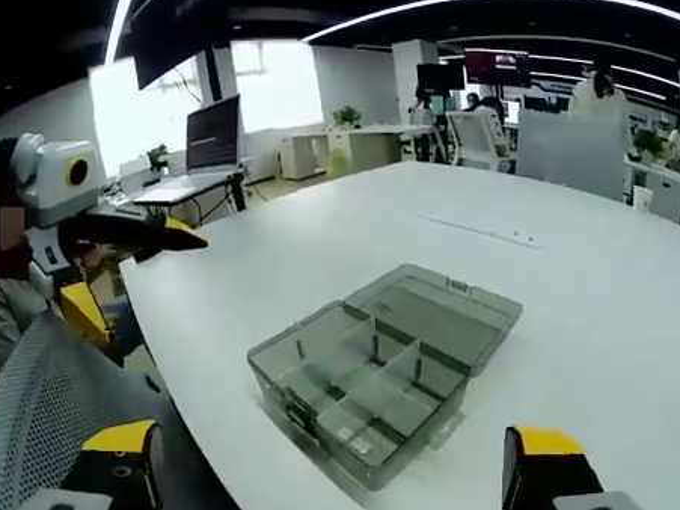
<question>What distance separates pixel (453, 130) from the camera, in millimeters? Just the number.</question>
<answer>2348</answer>
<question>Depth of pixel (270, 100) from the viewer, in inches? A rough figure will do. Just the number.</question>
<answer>189</answer>
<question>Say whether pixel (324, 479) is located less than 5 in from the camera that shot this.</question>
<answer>no</answer>
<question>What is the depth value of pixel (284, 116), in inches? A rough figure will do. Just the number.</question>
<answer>197</answer>
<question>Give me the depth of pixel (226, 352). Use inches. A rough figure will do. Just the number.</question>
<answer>13</answer>
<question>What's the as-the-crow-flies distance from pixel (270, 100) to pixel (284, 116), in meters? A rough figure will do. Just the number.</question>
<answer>0.38</answer>
